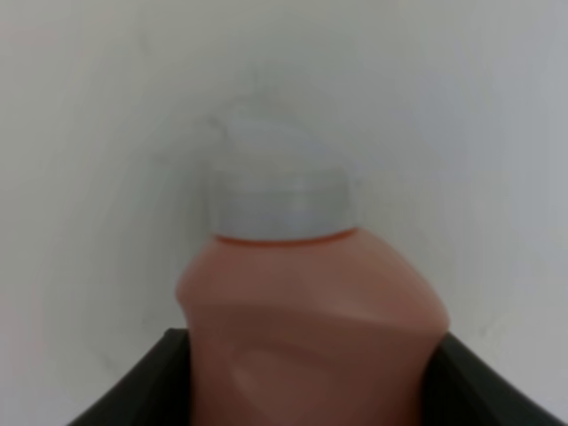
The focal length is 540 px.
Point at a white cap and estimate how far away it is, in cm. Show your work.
Position in the image: (277, 190)
Endpoints: (209, 180), (350, 180)
Size in pixels = 350 - 209 = 141 px
True size: about 3.4 cm
Depth = focal length * true size / size in pixels = 540 * 3.4 / 141 = 13.0 cm
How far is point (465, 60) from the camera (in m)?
0.131
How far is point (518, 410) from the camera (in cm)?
8.5
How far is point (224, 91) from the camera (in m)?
0.137
